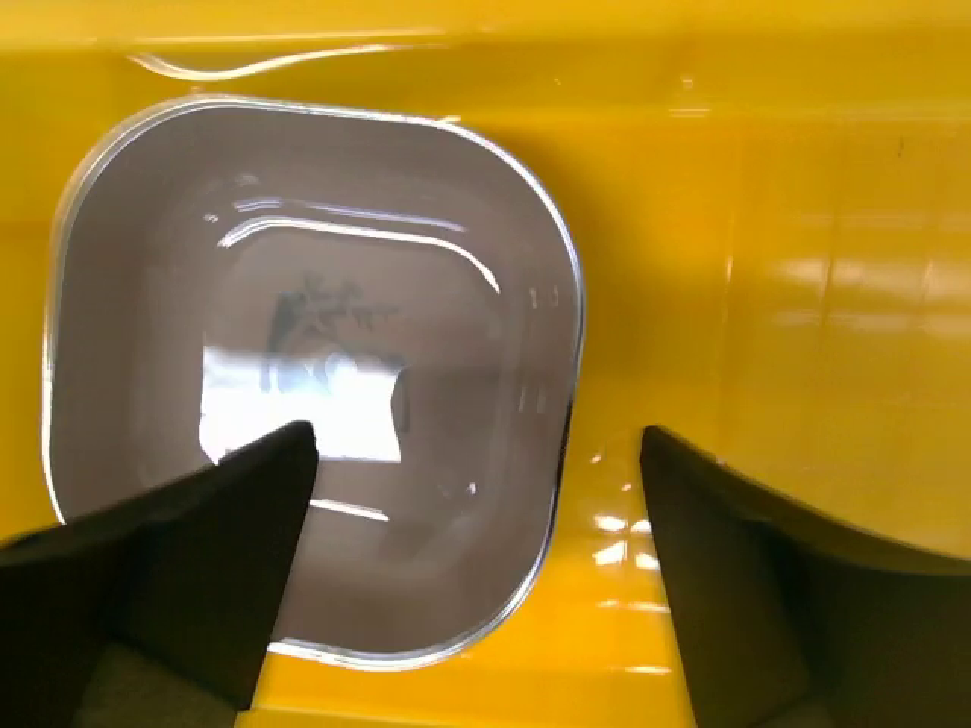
Query: quick check: the brown plate at pixel [304, 379] left or right of the tool tip
Result: I'm going with left.
